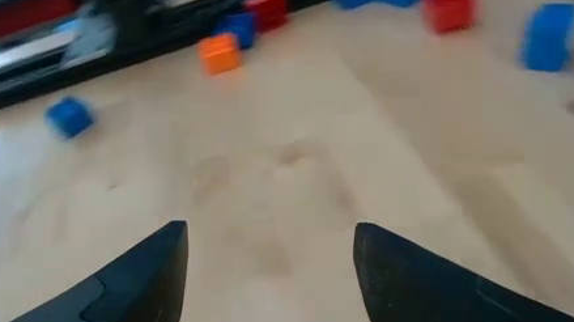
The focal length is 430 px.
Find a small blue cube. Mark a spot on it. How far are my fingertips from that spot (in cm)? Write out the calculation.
Where the fingertips would meet: at (274, 247), depth ≈ 11.0 cm
Small blue cube: at (69, 115), depth ≈ 37.1 cm
Forward = object depth - fingertip depth = 37.1 - 11.0 = 26.1 cm
Right of the fingertips ≈ -15.5 cm
Down from the fingertips ≈ -6.9 cm
Straight-line distance = sqrt(forward^2 + right^2 + down^2) = sqrt(26.1^2 + (-15.5)^2 + (-6.9)^2) = 31.1 cm
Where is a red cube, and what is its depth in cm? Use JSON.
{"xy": [447, 4], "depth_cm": 32.8}
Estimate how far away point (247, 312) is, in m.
0.211
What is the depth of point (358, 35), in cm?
37.4
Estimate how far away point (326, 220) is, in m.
0.238
